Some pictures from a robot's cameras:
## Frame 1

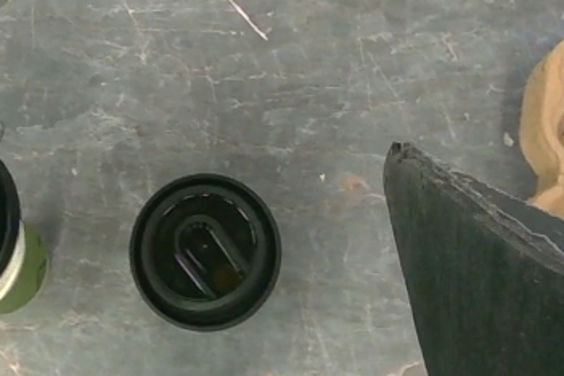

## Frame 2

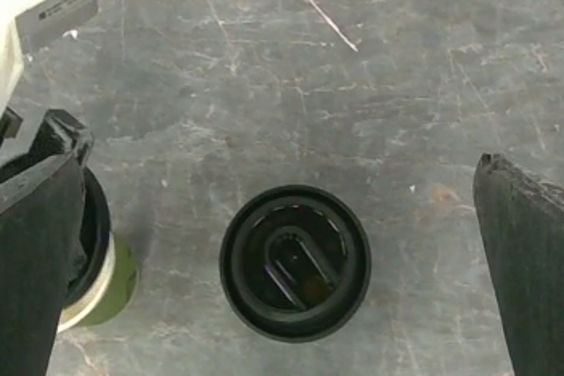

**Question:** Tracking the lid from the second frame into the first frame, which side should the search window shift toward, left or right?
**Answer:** left

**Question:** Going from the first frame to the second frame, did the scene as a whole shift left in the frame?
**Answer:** no

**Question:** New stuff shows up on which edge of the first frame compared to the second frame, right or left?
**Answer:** right

